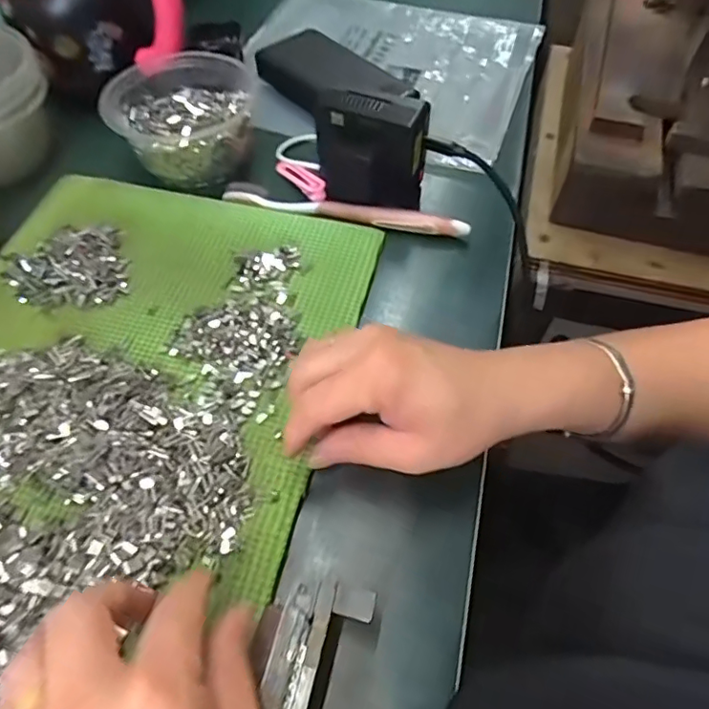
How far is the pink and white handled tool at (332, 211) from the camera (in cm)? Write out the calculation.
Edge pixels: (222, 197), (470, 229)
Real size across the view ≈ 18.5 cm
Size in pixels = √((470 − 222)² + (229 − 197)²) = 250 px
Focal length ≈ 560 px
Depth = focal length × real size ÷ size in pixels = 560 × 18.5 ÷ 250 = 41.4 cm
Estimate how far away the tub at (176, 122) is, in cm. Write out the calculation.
Edge pixels: (97, 109), (252, 109)
Real size across the view ≈ 12.2 cm
Size in pixels = 252 − 97 = 155 px
Depth = focal length × real size ÷ size in pixels = 560 × 12.2 ÷ 155 = 44.1 cm
